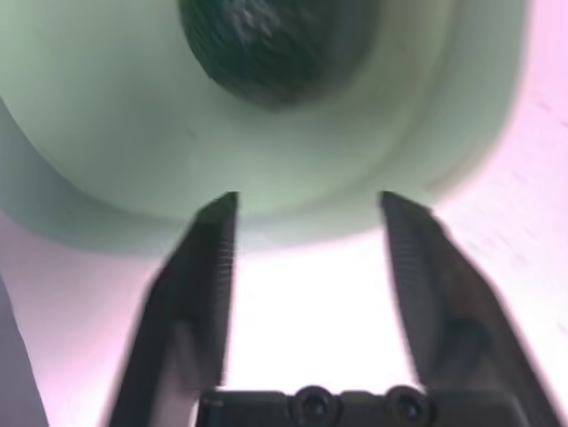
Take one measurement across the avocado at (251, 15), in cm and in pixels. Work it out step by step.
Real span: about 6.4 cm
Endpoints: (180, 15), (375, 15)
Span in pixels = 375 - 180 = 195 px
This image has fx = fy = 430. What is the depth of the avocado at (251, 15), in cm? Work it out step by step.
Depth = focal length * real span / span in pixels = 430 * 6.4 / 195 = 14.1 cm
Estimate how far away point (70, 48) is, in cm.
14.3
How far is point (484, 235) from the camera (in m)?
0.16
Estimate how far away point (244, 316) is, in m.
0.17
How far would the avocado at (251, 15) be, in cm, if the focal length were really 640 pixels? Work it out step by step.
Depth = focal length * real span / span in pixels = 640 * 6.4 / 195 = 21.0 cm
